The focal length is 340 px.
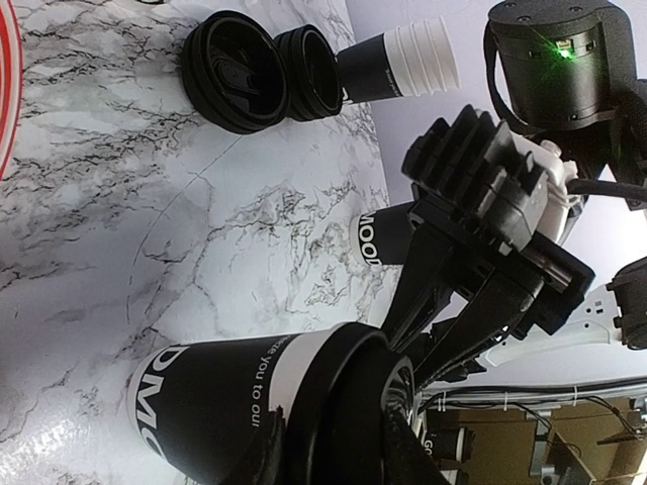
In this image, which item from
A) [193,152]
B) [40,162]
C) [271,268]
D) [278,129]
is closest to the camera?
[40,162]

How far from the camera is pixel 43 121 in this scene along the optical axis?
0.10 m

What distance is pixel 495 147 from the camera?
4.97 inches

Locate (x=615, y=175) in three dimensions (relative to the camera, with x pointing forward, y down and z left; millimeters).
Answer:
(159, -47, -179)

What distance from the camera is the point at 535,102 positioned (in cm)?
14.5

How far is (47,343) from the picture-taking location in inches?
4.02

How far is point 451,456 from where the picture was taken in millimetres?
640

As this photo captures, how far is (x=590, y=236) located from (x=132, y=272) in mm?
689

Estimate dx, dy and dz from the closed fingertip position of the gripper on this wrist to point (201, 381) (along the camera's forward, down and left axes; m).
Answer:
(0.030, -0.001, 0.052)

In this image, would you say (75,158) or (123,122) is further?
(123,122)

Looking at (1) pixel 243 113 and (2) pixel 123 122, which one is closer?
(2) pixel 123 122

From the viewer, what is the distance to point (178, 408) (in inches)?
4.69

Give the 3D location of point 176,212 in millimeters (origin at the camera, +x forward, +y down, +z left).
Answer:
(174, -20, 84)

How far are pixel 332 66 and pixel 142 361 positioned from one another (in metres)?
0.28

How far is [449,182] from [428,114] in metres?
0.53

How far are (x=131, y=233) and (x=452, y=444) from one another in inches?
30.21

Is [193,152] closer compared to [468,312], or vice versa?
[468,312]

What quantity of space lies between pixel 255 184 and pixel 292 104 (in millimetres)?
85

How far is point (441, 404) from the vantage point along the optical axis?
0.70 meters

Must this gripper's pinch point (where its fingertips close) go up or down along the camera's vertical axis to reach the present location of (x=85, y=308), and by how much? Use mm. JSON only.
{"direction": "up", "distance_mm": 27}

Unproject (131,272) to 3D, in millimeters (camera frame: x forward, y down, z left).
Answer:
(146, 11, 95)

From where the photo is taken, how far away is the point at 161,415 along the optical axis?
12.2 cm

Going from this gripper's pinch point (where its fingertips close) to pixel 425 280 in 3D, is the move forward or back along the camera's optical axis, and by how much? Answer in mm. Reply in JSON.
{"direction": "forward", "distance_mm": 64}

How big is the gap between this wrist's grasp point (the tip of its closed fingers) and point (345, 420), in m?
0.007

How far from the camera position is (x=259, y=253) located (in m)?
0.24

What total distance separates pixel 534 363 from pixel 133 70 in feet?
2.66

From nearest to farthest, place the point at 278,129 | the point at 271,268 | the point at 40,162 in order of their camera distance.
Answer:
1. the point at 40,162
2. the point at 271,268
3. the point at 278,129
